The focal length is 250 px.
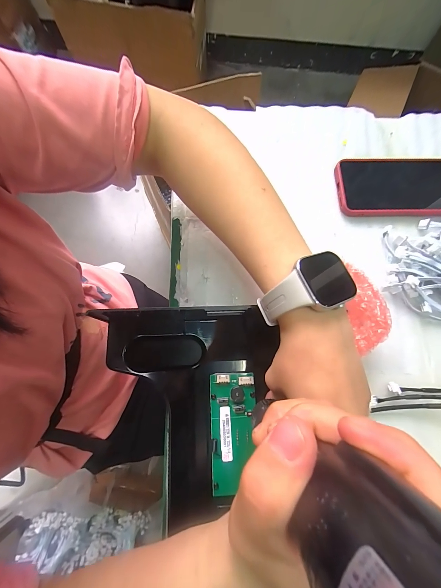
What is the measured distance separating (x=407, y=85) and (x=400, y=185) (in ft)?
4.597

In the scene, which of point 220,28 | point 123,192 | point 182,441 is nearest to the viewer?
point 182,441

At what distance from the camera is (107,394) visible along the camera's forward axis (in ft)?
1.268

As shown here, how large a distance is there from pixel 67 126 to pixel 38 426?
0.928 feet

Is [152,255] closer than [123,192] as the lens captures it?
Yes

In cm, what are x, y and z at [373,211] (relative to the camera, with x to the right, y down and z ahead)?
(19.4, -10.3, 31.6)

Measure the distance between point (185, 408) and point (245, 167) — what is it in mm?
228

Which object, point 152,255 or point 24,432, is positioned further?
point 152,255

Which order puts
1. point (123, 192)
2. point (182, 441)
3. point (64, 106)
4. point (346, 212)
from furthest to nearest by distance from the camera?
point (123, 192)
point (346, 212)
point (182, 441)
point (64, 106)

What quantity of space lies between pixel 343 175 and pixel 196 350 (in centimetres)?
29.5

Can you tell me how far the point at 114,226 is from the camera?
3.923 feet

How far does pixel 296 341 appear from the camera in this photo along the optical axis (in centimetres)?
17.8

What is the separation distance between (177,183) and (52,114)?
3.90 inches

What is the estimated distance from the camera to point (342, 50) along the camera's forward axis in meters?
1.369

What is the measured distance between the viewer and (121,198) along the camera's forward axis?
48.49 inches

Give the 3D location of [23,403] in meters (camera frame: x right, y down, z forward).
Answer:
(-0.186, 0.105, 0.238)

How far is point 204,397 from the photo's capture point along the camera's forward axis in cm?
25.4

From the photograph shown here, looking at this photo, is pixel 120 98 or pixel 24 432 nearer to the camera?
pixel 120 98

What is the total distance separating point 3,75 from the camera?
0.163 metres

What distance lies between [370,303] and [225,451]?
0.204m

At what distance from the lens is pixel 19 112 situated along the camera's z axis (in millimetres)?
168

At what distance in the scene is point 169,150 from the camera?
0.220 metres

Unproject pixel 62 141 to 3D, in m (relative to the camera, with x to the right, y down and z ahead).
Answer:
(-0.115, -0.111, 0.188)
